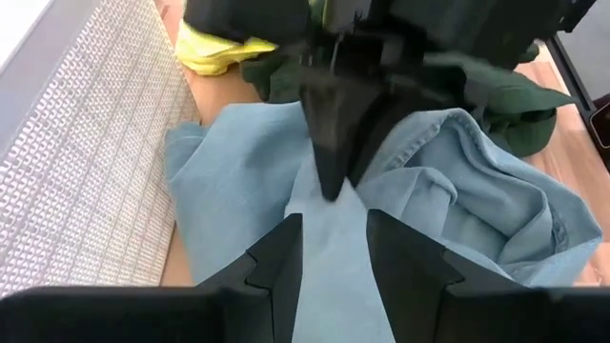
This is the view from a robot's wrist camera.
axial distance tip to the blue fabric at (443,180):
12.5 centimetres
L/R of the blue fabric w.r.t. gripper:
right
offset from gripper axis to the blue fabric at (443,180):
9.4 centimetres right, then 3.0 centimetres down
